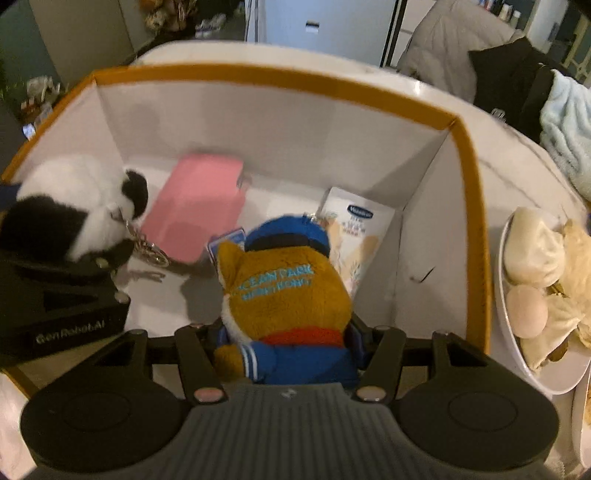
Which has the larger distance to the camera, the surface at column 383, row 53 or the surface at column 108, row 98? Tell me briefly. The surface at column 383, row 53 is deeper.
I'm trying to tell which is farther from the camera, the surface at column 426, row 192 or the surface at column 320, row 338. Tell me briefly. That would be the surface at column 426, row 192.
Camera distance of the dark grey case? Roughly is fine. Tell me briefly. This image doesn't seem to have a dark grey case in it.
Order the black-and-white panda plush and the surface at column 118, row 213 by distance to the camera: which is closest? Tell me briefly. The black-and-white panda plush, I think.
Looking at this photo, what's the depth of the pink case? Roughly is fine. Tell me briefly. Estimated at 0.21 meters.
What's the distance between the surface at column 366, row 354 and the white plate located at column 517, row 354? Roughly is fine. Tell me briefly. approx 0.16 meters
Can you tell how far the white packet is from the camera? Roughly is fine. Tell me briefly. 0.23 meters, roughly.
